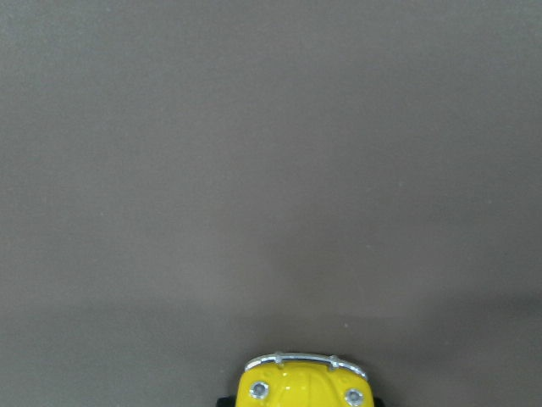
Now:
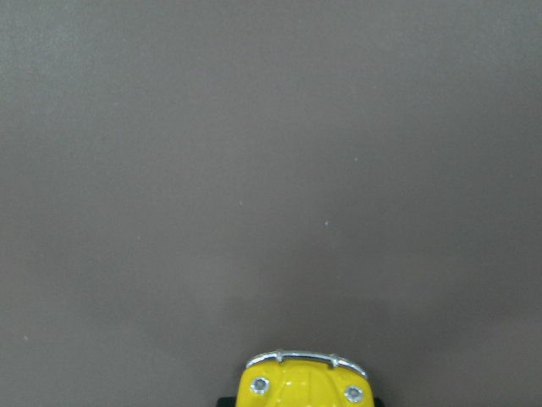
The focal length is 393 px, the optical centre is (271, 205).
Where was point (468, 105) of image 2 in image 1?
[476, 262]
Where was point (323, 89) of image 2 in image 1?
[308, 249]
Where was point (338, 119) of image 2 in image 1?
[326, 282]
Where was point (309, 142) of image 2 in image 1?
[294, 306]
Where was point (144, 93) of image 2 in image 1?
[109, 259]
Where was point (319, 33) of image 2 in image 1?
[304, 186]
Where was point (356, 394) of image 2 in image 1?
moved
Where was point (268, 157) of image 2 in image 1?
[249, 322]
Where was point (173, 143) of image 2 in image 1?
[145, 311]
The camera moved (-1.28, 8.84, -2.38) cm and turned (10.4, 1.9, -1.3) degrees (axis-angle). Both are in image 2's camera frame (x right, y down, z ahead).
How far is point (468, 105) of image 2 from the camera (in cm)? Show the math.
In image 1: (476, 262)
Lens distortion: small
With the camera's turn undone = (476, 262) rotated by (-10.4, -1.9, 1.3) degrees = (466, 341)
Disparity in y = 341 - 105 = 236 px
Pixels from centre = 341 - 205 = 136 px
Depth = (focal length · move down - pixels from centre · move ahead) / disparity = (393 · 8.84 - 136 · (-2.38)) / 236 = (3474.12 - (-323.68)) / 236 = 3797.8 / 236 = 16.1 cm
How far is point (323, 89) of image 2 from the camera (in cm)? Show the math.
In image 1: (308, 249)
Lens distortion: small
With the camera's turn undone = (308, 249) rotated by (-10.4, -1.9, 1.3) degrees = (294, 324)
Disparity in y = 324 - 89 = 235 px
Pixels from centre = 324 - 205 = 119 px
Depth = (focal length · move down - pixels from centre · move ahead) / disparity = (393 · 8.84 - 119 · (-2.38)) / 235 = (3474.12 - (-283.22)) / 235 = 3757.34 / 235 = 16.0 cm
